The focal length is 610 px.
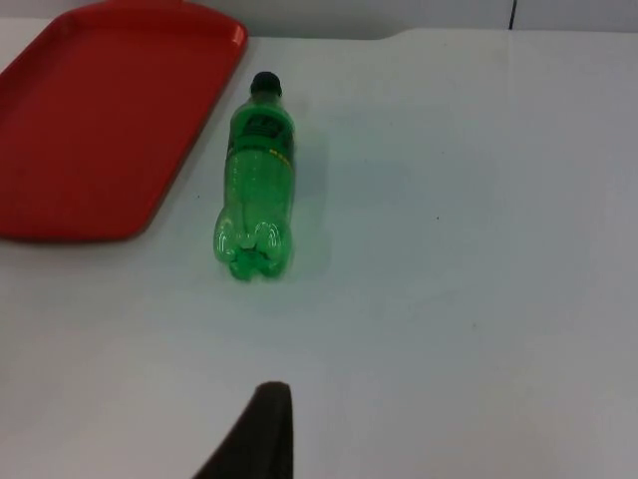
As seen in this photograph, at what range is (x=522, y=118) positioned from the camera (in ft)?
1.995

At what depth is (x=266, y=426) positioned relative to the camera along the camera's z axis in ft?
0.311

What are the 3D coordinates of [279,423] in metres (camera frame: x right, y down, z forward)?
(-0.006, 0.026, 0.096)

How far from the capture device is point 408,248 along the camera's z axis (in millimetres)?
508

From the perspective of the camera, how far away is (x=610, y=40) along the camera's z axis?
68.8 centimetres

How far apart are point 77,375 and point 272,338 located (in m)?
0.144

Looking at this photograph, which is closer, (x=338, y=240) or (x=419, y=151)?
(x=338, y=240)

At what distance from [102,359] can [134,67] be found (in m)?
0.390

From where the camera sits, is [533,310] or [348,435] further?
[533,310]

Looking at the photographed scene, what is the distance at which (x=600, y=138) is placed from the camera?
583 millimetres

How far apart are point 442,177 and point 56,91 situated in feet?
1.440

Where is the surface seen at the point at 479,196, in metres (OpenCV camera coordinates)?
(0.144, -0.054, 0.542)

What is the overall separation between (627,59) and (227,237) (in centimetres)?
49.2

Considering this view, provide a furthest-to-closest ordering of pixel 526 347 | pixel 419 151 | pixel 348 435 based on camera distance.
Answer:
pixel 419 151
pixel 526 347
pixel 348 435

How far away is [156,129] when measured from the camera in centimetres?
62.9

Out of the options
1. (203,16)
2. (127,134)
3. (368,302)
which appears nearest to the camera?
(368,302)

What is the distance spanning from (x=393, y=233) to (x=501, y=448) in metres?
0.199

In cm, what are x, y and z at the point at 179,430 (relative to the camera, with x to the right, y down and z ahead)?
(-9.4, 11.8, 41.5)

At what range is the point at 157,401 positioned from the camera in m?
0.431

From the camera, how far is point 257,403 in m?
0.105

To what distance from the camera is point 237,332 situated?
1.521ft

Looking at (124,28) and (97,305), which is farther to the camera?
(124,28)

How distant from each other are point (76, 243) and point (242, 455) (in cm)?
49.3
